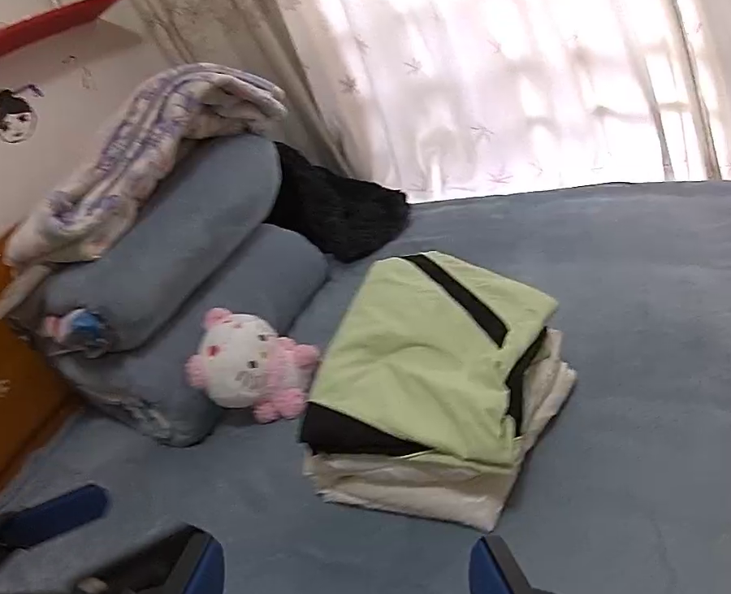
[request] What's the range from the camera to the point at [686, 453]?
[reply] Approximately 49.7 cm.
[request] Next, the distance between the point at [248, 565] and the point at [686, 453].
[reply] Approximately 59.6 cm.
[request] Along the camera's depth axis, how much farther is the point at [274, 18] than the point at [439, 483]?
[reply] Approximately 72.0 cm.
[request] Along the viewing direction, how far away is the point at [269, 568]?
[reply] Approximately 57.2 cm.
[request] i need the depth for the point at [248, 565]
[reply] Approximately 58.5 cm.
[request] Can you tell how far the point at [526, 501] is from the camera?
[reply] Approximately 53.6 cm.
